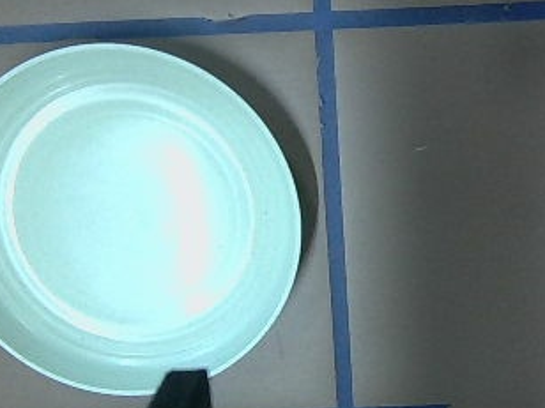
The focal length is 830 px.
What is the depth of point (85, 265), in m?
0.478
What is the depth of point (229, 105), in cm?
44.7
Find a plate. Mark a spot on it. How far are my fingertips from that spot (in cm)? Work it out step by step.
Where the fingertips would meet: pixel (457, 391), depth ≈ 15.9 cm
Plate: pixel (119, 211), depth ≈ 47.1 cm
Ahead = object depth − fingertip depth = 47.1 − 15.9 = 31.2 cm
Right of the fingertips ≈ -17.0 cm
Down from the fingertips ≈ -2.7 cm
Total distance = √(ahead² + right² + down²) = √(31.2² + (-17.0)² + (-2.7)²) = 35.6 cm
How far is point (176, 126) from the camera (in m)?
0.459
